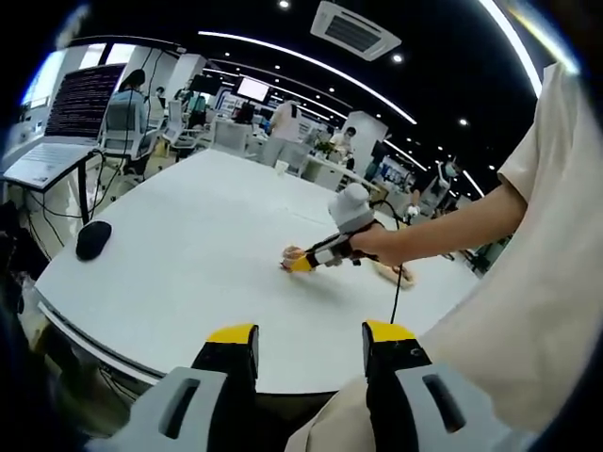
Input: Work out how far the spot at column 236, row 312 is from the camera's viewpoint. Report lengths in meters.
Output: Depth: 0.291 meters.
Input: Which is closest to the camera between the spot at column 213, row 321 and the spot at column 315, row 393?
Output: The closer one is the spot at column 315, row 393.
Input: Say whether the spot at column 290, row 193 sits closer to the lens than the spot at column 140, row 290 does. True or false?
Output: false
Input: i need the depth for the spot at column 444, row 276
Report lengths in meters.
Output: I'd say 0.773 meters.
